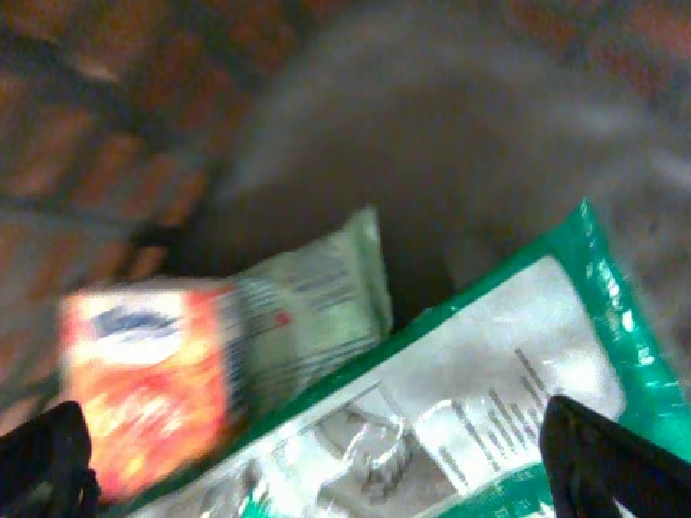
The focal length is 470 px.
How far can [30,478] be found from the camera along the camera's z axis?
7.3cm

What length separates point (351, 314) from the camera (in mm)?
172

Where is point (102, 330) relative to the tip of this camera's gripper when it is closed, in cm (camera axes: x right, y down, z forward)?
(-7.5, -1.0, 5.7)

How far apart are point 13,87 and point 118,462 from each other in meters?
0.12

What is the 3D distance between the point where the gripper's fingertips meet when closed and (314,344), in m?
0.08

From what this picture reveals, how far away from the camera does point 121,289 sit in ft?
0.51

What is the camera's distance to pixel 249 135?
196mm

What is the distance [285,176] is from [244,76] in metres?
0.04

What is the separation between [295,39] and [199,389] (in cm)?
14.0

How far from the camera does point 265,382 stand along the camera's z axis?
0.548 feet

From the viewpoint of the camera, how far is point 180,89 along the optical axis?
0.15 metres

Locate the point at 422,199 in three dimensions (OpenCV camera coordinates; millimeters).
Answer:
(32, -25, 198)

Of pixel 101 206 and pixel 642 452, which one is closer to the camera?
pixel 642 452

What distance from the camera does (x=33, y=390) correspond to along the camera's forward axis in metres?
0.17

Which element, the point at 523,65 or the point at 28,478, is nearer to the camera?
the point at 28,478

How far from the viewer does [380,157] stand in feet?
0.65

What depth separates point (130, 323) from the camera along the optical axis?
0.499 feet

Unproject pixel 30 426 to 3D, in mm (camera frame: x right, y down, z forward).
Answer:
(-53, 28, 75)

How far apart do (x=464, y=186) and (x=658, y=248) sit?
79mm

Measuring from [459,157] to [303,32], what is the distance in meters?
0.08

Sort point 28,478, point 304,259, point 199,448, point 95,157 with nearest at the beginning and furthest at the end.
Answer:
point 28,478
point 95,157
point 199,448
point 304,259

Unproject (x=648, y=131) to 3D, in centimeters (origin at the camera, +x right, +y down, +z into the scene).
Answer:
(11.7, -4.9, 18.6)

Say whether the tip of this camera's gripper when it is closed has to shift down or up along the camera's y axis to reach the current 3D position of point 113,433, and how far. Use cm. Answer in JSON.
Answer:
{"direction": "down", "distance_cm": 2.5}

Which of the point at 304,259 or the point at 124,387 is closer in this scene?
the point at 124,387

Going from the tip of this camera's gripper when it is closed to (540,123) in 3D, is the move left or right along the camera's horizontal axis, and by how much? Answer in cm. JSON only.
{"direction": "right", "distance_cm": 8.5}

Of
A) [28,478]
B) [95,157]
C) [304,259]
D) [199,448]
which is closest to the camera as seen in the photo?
[28,478]
